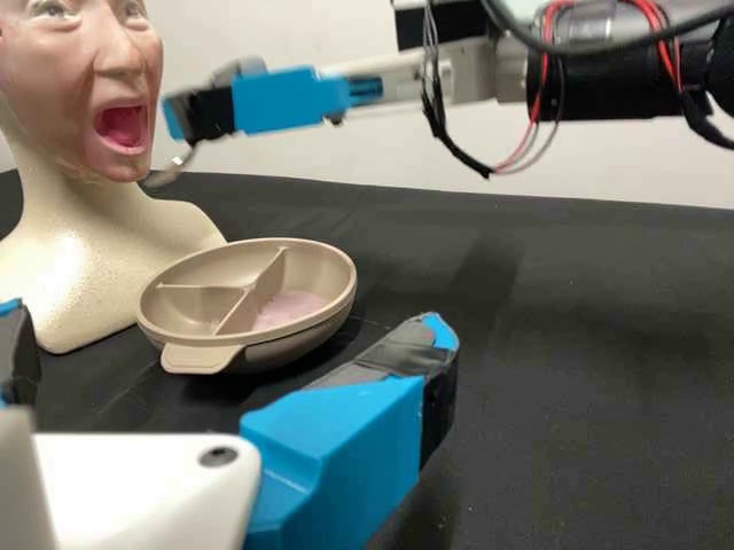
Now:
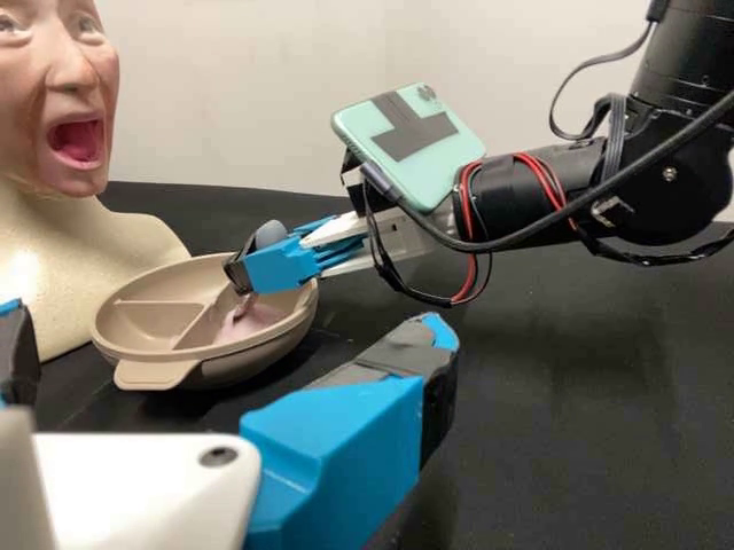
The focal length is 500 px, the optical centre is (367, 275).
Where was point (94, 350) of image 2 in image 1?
[140, 332]
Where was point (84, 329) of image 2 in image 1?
[128, 312]
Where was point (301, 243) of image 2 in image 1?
moved
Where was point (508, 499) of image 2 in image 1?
[557, 491]
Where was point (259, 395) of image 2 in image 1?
[300, 381]
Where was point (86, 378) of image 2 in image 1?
[130, 360]
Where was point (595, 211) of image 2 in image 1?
moved
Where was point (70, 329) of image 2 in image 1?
[113, 312]
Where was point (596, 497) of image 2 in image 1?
[649, 492]
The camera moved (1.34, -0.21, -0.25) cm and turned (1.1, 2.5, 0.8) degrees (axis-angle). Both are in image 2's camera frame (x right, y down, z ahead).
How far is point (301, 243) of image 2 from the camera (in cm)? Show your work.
Same point in image 1: it moved, so can't triangulate
Estimated depth ≈ 32.2 cm
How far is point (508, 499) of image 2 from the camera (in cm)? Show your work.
Same point in image 1: (557, 491)
Lens distortion: small
Without the rotation = (557, 491) rotated by (-1.1, -2.5, -0.8) degrees = (537, 496)
Shift in x = 537 − 508 = 29 px
Pixels from centre = 537 − 367 = 170 px
Depth = (focal length × move right − pixels from centre × move ahead) / shift = (500 × 1.34 − 170 × (-0.25)) / 29 = (670 − (-42.5)) / 29 = 712.5 / 29 = 24.6 cm
